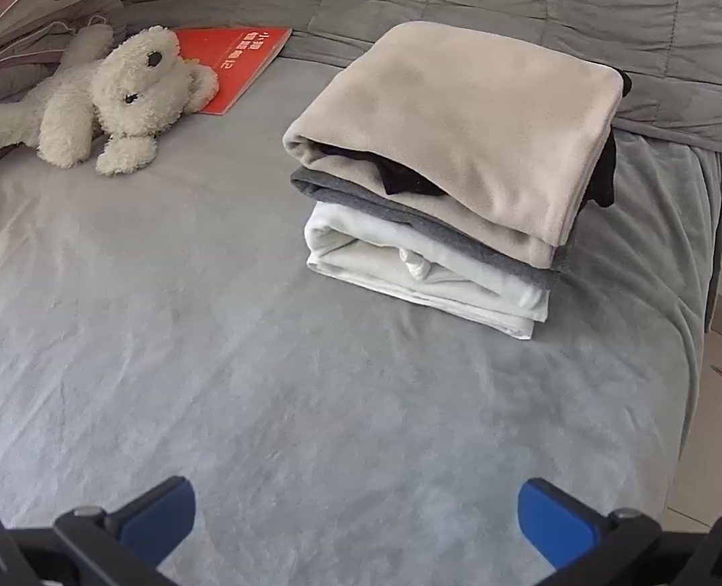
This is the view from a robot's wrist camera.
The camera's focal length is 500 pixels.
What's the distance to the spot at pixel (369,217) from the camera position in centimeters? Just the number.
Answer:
33
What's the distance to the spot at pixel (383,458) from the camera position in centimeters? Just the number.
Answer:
29
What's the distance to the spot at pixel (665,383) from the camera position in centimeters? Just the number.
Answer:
31
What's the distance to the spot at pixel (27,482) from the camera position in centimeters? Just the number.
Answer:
29
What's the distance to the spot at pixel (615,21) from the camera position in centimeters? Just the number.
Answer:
43
